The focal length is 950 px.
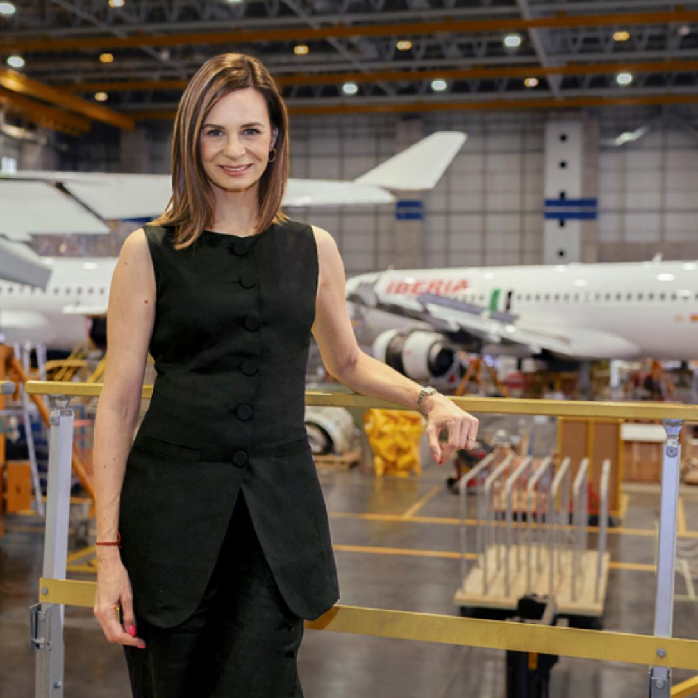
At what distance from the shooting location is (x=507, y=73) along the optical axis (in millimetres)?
30307

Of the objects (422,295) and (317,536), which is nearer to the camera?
(317,536)

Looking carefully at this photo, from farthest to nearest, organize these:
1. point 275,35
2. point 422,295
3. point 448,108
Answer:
point 448,108, point 275,35, point 422,295

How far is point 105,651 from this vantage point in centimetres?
679

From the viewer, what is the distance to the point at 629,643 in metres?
2.38

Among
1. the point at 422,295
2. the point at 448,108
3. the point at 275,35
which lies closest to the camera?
the point at 422,295

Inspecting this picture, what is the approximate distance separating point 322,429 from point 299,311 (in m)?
13.0

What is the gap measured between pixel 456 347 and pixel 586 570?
12962 millimetres

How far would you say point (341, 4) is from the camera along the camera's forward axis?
26.7 metres

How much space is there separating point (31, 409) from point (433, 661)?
22.1 feet

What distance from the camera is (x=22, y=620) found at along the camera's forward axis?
7422 millimetres

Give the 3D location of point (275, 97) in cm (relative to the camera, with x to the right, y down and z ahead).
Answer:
(-17, -59, 223)

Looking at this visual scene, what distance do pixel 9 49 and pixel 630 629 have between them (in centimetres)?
2636

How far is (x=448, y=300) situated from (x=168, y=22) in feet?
38.7

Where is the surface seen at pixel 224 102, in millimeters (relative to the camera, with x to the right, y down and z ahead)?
(-277, -551, 2131)

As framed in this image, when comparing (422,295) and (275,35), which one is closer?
(422,295)

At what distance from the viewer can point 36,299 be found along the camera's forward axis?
24107 millimetres

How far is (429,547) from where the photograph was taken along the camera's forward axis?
33.2 ft

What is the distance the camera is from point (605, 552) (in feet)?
29.6

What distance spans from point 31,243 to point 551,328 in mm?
16162

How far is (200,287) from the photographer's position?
2112 mm

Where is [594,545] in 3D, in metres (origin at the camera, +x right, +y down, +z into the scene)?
(2.65, 2.11, 10.25)

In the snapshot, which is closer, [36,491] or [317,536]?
[317,536]
